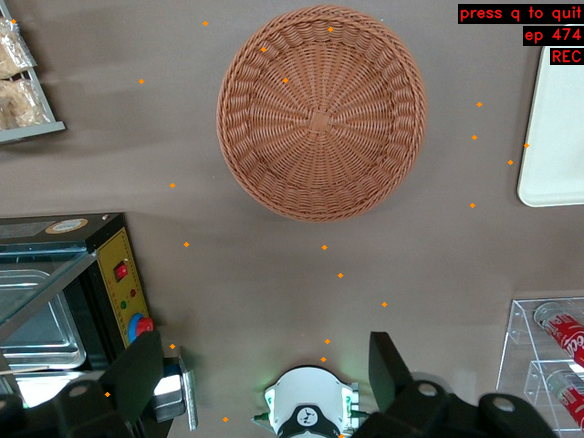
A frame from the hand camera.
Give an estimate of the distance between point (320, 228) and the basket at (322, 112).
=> Approximately 7.7 inches.
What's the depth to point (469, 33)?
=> Approximately 19.6 inches.
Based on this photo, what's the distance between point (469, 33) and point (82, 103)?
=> Approximately 23.2 inches.
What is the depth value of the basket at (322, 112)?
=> Approximately 21.0 inches.
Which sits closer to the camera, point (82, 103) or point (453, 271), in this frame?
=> Point (82, 103).
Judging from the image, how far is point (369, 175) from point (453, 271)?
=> Approximately 10.0 inches.
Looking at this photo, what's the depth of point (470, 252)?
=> Approximately 24.7 inches.
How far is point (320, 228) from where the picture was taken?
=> Approximately 24.4 inches.
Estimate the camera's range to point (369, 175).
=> Approximately 21.8 inches.
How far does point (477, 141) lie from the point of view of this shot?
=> Approximately 21.8 inches.
